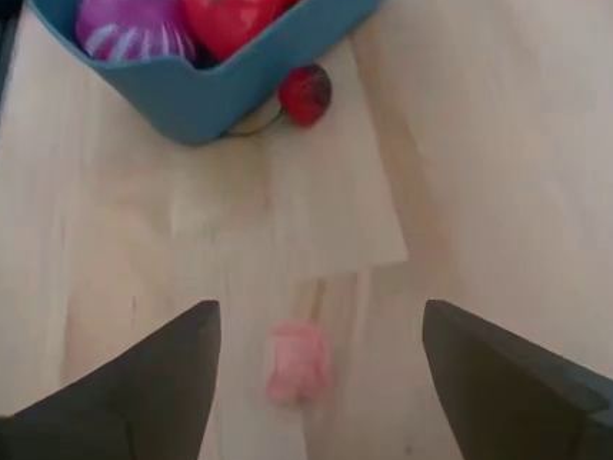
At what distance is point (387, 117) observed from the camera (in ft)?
0.653

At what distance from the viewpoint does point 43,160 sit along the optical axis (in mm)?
230

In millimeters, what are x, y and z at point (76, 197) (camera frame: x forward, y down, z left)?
(215, -15, 110)

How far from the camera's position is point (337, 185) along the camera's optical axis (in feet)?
0.620

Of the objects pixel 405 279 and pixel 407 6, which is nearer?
pixel 405 279

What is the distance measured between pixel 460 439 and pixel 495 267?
3.29 inches

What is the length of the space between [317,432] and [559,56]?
17.7 cm

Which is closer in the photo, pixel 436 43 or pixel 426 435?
pixel 426 435

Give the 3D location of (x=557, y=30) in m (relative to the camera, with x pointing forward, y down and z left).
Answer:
(0.203, -0.085, -0.107)

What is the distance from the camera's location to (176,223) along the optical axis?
0.644ft

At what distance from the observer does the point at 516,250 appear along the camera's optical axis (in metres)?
0.163

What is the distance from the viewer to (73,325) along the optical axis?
0.184 m

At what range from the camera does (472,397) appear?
8.6cm

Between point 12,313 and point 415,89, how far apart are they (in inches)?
7.85

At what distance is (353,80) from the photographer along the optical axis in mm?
213

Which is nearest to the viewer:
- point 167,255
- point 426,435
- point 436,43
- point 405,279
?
point 426,435

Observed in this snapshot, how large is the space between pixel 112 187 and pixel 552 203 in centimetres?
18.4

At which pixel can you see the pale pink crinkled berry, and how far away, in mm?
[299, 362], 144 mm
